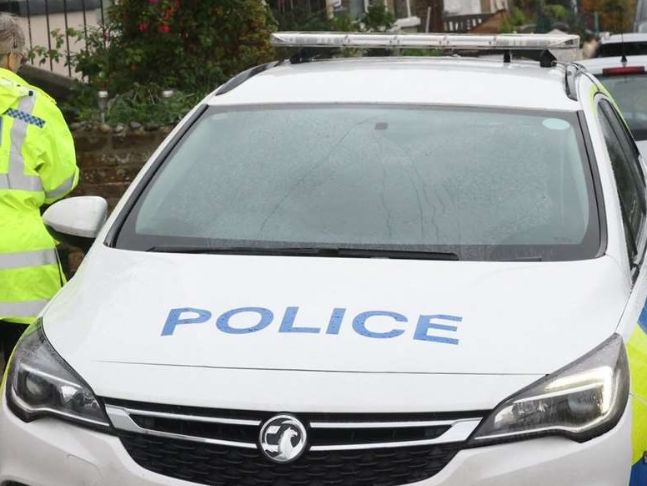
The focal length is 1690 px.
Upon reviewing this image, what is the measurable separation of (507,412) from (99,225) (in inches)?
74.0

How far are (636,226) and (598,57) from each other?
8.21 metres

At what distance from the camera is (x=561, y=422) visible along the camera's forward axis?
14.6 ft

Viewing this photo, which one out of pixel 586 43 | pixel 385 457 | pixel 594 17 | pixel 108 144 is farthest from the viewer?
pixel 594 17

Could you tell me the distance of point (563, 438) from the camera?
443 cm

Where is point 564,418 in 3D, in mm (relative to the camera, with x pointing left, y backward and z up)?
(-624, -4456, -455)

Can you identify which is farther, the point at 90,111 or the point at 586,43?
the point at 586,43

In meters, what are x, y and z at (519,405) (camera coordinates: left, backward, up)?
(-0.50, -4.41, -0.42)

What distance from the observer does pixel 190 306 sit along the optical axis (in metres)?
4.82

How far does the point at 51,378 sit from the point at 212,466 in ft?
1.87

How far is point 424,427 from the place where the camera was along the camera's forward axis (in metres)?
4.34

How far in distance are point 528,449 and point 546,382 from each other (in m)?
0.20

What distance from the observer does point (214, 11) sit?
1364 centimetres

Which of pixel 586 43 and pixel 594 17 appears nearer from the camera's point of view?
pixel 586 43

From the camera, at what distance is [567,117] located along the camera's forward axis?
19.5 ft

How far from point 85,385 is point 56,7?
44.0 ft

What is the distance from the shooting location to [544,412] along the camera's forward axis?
4433mm

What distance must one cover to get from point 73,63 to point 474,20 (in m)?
30.9

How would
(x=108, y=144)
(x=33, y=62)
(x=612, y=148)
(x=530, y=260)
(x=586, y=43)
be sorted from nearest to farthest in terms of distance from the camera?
(x=530, y=260) → (x=612, y=148) → (x=108, y=144) → (x=33, y=62) → (x=586, y=43)

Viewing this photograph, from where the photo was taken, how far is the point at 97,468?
174 inches

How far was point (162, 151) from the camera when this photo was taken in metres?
5.89

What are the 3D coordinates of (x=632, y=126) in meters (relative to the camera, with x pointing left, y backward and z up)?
(-1.99, -11.01, 0.75)

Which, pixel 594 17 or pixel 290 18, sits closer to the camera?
pixel 290 18
